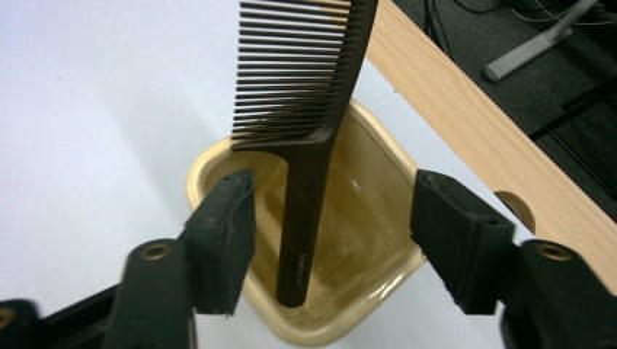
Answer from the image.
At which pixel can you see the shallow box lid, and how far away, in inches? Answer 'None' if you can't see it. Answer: None
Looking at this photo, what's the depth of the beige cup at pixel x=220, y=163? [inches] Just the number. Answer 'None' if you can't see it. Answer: 4.8
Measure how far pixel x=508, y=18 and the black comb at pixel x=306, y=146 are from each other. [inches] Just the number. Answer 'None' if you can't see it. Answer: 64.3
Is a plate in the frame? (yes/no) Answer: no
